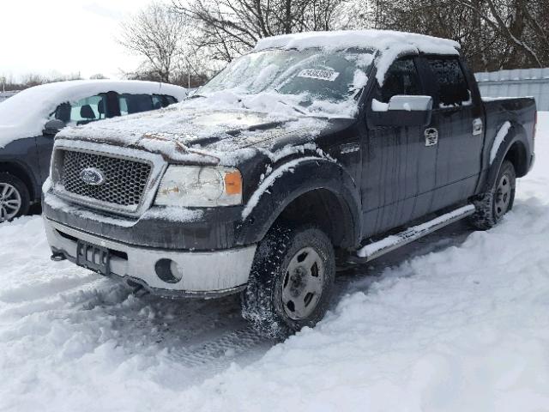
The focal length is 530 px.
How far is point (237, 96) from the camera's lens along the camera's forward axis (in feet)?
13.4

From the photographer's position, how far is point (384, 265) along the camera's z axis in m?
4.69

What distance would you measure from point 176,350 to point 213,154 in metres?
1.27

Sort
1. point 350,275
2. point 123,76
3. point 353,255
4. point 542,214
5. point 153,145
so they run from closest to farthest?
point 153,145 → point 353,255 → point 350,275 → point 542,214 → point 123,76

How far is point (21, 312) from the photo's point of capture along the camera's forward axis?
3713 mm

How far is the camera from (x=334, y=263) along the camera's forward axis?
3592mm

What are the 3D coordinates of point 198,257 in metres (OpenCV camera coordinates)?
(-0.41, 0.27, 2.86)

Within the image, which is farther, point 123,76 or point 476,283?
point 123,76

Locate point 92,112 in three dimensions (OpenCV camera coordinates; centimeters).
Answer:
(-234, -120, 684)

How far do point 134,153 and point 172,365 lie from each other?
1.24m

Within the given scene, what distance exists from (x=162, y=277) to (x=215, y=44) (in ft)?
81.2

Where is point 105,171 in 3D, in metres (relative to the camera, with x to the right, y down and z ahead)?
(-1.00, -0.21, 3.16)

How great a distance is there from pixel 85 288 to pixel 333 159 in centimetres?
223

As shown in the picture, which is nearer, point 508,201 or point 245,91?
point 245,91

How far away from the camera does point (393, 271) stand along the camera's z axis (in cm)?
446

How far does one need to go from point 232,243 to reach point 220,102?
160 centimetres

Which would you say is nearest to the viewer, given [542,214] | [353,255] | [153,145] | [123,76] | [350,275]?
[153,145]

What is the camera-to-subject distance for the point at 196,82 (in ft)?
105

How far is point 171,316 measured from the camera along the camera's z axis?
148 inches

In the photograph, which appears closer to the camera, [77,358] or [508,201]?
[77,358]

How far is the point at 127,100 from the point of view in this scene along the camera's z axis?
23.6 feet

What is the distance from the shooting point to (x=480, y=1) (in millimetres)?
22219

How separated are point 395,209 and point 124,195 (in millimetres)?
2031
